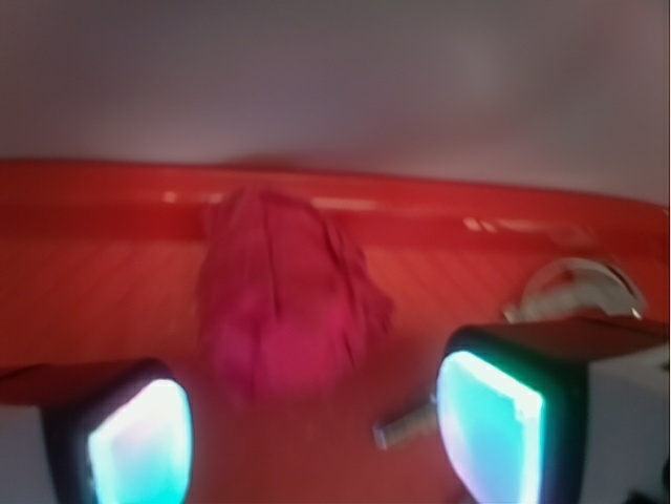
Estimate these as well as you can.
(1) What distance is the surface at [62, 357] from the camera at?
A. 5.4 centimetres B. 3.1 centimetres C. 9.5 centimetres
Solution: C
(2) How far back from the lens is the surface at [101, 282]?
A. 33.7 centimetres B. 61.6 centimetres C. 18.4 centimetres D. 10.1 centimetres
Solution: D
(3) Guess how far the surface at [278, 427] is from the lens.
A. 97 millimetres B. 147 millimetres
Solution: A
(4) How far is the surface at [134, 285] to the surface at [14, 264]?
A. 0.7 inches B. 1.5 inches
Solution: B
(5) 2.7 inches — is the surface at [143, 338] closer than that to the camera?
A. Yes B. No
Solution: B
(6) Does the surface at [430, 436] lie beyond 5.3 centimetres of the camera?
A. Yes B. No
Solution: A
